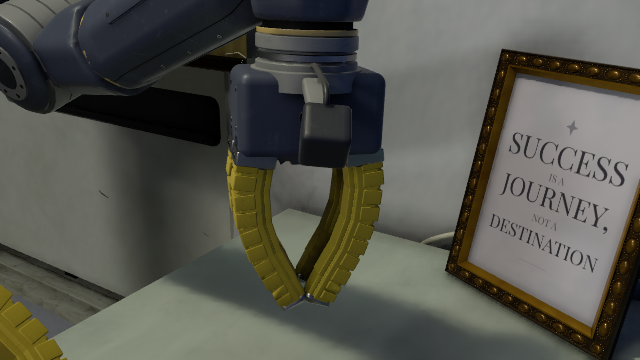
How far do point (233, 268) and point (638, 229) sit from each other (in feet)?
1.323

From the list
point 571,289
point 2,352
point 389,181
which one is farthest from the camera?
point 389,181

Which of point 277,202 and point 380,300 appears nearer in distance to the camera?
point 380,300

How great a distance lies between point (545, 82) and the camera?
56.9 cm

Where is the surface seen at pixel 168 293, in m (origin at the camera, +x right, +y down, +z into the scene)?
(-0.156, 0.117, 0.609)

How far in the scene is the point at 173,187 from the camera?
1.076 meters

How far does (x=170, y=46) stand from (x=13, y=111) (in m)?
1.032

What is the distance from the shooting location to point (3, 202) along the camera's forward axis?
4.674 feet

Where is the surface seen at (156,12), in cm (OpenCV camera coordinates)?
(-11.2, -11.5, 40.5)

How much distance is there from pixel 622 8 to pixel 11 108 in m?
1.209

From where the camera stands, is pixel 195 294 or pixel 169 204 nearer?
pixel 195 294

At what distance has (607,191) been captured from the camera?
0.516 m

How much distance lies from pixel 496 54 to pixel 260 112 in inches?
14.68

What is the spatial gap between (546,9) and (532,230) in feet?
0.724

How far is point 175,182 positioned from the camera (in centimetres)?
107.0

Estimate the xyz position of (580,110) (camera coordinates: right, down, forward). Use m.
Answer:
(0.238, -0.063, 0.539)

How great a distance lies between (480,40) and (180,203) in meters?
0.646

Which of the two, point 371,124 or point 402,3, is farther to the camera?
point 402,3

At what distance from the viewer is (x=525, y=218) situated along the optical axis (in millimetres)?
583

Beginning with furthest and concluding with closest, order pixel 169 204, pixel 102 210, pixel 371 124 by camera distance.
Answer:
pixel 102 210 → pixel 169 204 → pixel 371 124

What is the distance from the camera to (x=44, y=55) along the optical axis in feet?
1.659

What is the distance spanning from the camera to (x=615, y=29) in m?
0.562

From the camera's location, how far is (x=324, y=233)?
417 millimetres
